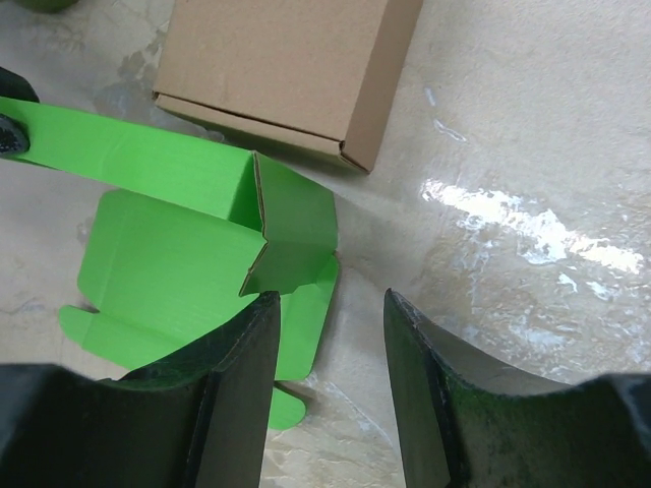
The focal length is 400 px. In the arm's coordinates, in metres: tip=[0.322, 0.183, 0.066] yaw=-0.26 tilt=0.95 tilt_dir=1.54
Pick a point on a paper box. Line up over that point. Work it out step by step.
Paper box: pixel (216, 226)
Spot straight below the gripper: (362, 289)
Gap right in the picture ≈ -0.081 m
Gap up in the picture ≈ 0.033 m
Picture right, in the arm's axes = (cos(yaw), sin(yaw)) = (cos(-0.26), sin(-0.26)) = (0.966, -0.257)
Picture up, in the arm's axes = (-sin(yaw), cos(yaw)) = (0.257, 0.966)
Move = gap right × picture right + gap up × picture up = -0.081 × (0.966, -0.257) + 0.033 × (0.257, 0.966) = (-0.070, 0.053) m
Target = tip + move = (0.322, 0.183) + (-0.070, 0.053) = (0.252, 0.236) m
Distance to move = √((-0.070)² + 0.053²) = 0.088 m
Already lined up (within 0.02 m)? 0.088 ≥ 0.02, so no
